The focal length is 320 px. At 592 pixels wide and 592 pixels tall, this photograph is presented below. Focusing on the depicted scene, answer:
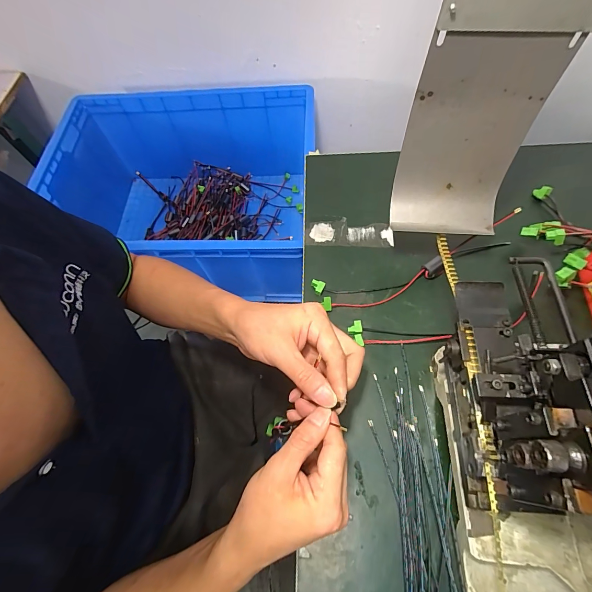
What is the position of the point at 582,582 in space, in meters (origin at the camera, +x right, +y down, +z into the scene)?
(0.234, 0.234, 0.265)

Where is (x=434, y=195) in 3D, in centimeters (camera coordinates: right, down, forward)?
(16.0, -11.7, 37.6)

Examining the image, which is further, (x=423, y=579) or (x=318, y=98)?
(x=318, y=98)

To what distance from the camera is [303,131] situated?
2.484 feet

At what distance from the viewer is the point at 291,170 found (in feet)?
2.835

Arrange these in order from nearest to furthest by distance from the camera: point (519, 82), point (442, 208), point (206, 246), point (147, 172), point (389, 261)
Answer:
point (519, 82), point (442, 208), point (389, 261), point (206, 246), point (147, 172)

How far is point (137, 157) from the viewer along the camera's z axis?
0.841 metres

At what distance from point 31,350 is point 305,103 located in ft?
2.218

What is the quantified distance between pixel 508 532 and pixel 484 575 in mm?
47

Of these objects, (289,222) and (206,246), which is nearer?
(206,246)

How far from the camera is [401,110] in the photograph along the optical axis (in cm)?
75.3

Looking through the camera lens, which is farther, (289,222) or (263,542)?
(289,222)

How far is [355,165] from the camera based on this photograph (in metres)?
0.539

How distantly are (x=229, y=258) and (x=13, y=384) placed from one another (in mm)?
374

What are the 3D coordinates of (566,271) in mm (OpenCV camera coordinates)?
(300, -28, 359)

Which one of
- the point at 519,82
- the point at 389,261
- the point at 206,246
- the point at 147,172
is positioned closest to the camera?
the point at 519,82

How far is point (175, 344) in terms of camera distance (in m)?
0.558

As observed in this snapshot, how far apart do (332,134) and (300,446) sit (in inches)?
31.01

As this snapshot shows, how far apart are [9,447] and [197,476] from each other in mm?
270

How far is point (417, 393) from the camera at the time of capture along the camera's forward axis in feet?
1.234

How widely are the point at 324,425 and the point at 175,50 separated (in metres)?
0.833

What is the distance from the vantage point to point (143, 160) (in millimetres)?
849

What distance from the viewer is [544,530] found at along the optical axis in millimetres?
283
